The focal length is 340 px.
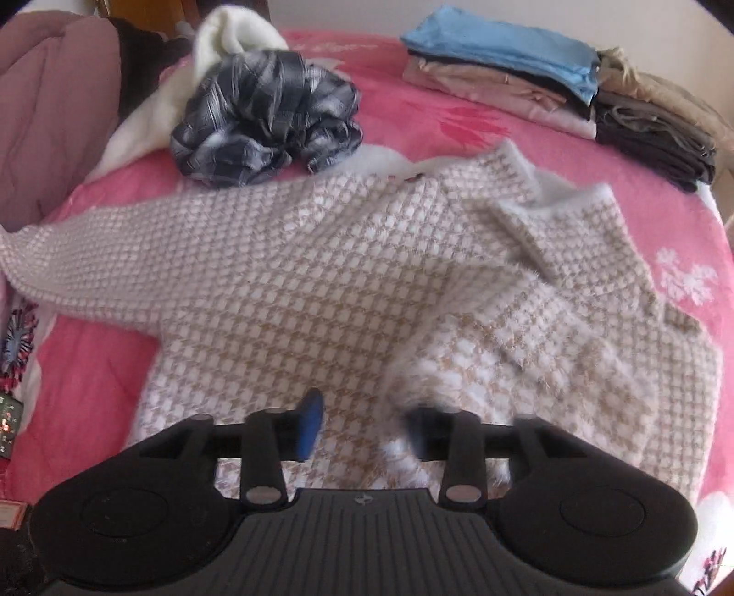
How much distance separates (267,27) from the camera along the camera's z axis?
0.28 meters

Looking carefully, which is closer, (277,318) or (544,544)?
(544,544)

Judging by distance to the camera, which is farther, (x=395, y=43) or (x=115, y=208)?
(x=395, y=43)

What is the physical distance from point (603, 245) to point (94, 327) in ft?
1.55

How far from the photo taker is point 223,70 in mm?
262

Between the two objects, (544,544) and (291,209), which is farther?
(291,209)

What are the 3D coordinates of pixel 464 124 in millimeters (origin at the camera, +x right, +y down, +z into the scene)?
(128, -240, 380)

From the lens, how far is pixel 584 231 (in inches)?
9.95

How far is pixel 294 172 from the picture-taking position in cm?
32.8

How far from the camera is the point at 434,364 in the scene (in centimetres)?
14.5

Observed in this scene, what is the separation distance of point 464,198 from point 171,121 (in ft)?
1.15

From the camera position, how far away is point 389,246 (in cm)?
25.1

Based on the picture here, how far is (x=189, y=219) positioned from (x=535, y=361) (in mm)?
309

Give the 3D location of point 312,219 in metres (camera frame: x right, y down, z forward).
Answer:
(-0.042, -0.076, 0.272)

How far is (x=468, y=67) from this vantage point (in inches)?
14.20

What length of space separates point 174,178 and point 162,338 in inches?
8.87

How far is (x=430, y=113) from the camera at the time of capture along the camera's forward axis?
0.39 m

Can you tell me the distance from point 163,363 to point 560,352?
0.25 m

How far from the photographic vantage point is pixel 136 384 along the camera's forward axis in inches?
8.98

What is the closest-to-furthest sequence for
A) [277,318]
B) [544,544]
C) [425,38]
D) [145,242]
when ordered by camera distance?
[544,544], [277,318], [145,242], [425,38]

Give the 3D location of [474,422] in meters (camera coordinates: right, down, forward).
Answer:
(0.029, 0.030, 0.086)

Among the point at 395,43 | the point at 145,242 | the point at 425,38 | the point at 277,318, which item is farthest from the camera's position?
the point at 395,43

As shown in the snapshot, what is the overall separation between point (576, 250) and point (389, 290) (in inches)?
6.32
